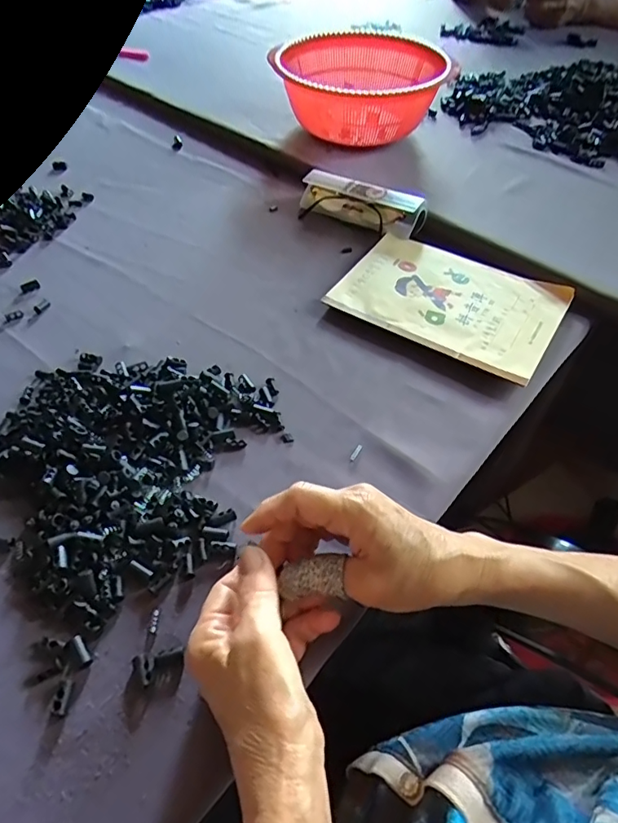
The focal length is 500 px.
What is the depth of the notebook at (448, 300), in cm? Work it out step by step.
Edges: (356, 263), (551, 341)
True size ~ 20.9 cm
Size in pixels = sqrt((551 - 356)**2 + (341 - 263)**2) = 210 px
Depth = focal length * true size / size in pixels = 500 * 20.9 / 210 = 49.8 cm
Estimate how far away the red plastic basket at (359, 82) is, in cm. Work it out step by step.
Edges: (267, 62), (451, 62)
True size ~ 25.7 cm
Size in pixels = 451 - 267 = 184 px
Depth = focal length * true size / size in pixels = 500 * 25.7 / 184 = 69.8 cm
